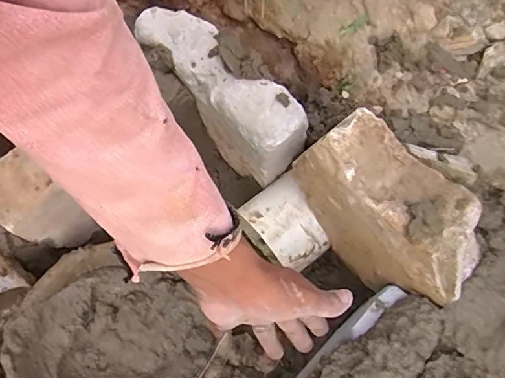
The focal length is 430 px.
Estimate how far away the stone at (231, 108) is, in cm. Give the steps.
Edge pixels: (141, 12), (292, 162)
Actual size ≈ 27.7 cm
Size in the image = √((292 - 141)² + (162 - 12)²) = 213 px
Distance = focal length × actual size / size in the image = 430 × 27.7 / 213 = 55.9 cm
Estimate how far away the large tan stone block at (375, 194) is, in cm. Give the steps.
Edge pixels: (294, 161), (460, 295)
Actual size ≈ 23.3 cm
Size in the image = √((460 - 294)² + (295 - 161)²) = 213 px
Distance = focal length × actual size / size in the image = 430 × 23.3 / 213 = 47.0 cm
